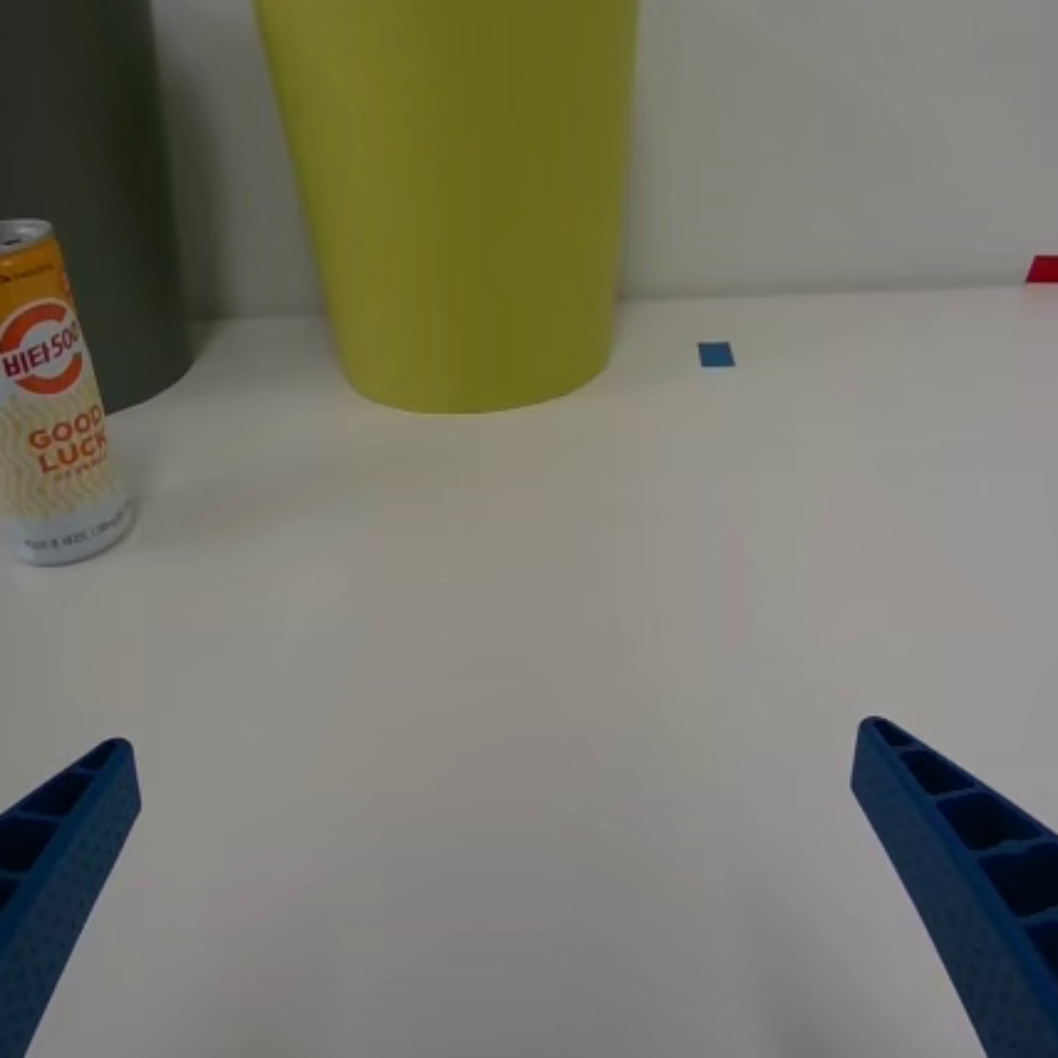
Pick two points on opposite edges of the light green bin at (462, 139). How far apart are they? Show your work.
Actual size: about 16.9 cm
Opposite edges: (295, 171), (624, 158)
Size in the image = sqrt((624 - 295)^2 + (171 - 158)^2) = 329 px
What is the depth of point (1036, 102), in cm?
60.7
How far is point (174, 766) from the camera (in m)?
0.301
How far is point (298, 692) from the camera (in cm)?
33.0
